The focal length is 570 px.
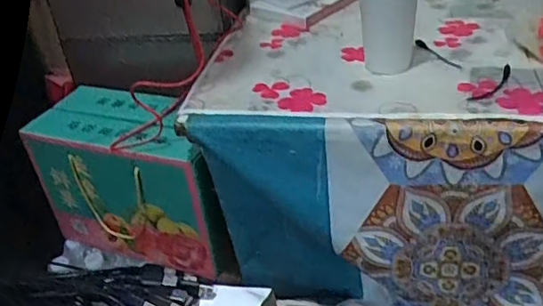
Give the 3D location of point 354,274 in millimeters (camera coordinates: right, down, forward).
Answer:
(127, 186, 878)

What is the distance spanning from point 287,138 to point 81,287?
31.9cm

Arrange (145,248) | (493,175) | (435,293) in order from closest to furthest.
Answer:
(493,175)
(435,293)
(145,248)

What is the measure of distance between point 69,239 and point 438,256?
2.137 feet

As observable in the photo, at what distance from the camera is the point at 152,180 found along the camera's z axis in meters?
0.853

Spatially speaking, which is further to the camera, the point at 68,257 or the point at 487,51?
the point at 68,257

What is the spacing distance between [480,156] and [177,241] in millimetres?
481

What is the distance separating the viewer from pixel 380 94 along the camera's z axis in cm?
75.0

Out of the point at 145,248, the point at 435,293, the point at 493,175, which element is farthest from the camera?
the point at 145,248

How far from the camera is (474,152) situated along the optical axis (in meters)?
0.697

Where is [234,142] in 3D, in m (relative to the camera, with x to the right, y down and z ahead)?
(-0.048, -0.013, 0.745)

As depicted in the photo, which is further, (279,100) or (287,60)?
(287,60)

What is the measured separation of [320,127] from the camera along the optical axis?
0.716 m

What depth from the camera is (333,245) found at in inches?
32.04

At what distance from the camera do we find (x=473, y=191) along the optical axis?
28.69 inches

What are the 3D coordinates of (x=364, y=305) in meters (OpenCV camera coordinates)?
(0.148, 0.244, 0.915)

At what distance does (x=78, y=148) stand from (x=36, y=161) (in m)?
0.131

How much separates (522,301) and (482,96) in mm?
299

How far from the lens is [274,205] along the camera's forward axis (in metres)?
0.802

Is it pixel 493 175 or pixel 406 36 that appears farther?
pixel 406 36

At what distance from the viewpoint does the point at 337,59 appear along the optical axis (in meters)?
0.863

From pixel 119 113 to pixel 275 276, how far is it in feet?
1.189

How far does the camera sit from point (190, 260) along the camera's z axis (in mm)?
930
